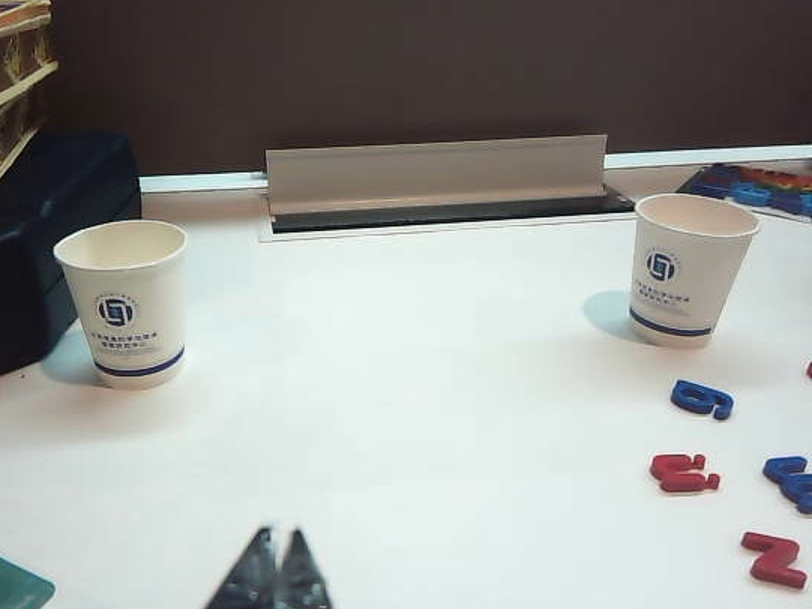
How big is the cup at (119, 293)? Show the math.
Real span ≈ 10.2 cm
Endpoints: (119, 222), (119, 387)
Span in the image = 387 - 222 = 165 px
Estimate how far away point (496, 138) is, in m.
0.762
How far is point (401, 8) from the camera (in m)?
0.681
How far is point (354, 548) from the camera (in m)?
0.305
